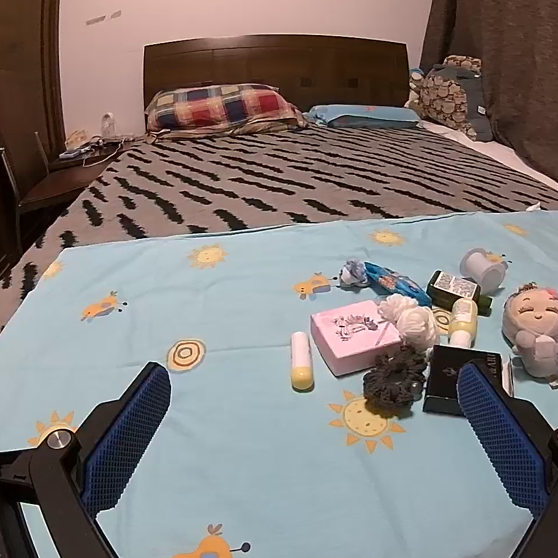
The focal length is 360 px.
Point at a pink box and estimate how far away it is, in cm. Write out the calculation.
Pixel: (352, 334)
Endpoints: (317, 347), (394, 326)
Size in pixels = sqrt((394 - 317)**2 + (347 - 326)**2) = 80 px
Real size ~ 8.0 cm
Distance = focal length * real size / size in pixels = 360 * 8.0 / 80 = 36.0 cm
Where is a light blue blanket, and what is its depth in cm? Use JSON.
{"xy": [359, 528], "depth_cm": 19.5}
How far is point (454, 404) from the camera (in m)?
0.27
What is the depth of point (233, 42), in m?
1.56
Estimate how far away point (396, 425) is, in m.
0.27
